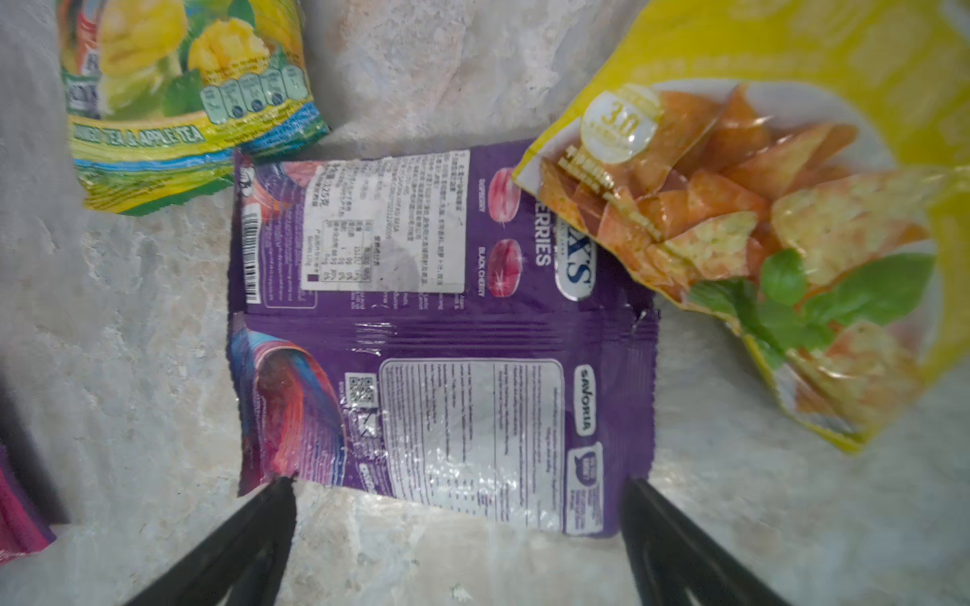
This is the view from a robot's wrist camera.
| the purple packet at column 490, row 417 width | 2.5 in |
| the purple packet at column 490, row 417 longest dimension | 6.4 in |
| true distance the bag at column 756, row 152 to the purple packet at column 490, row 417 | 4.1 in |
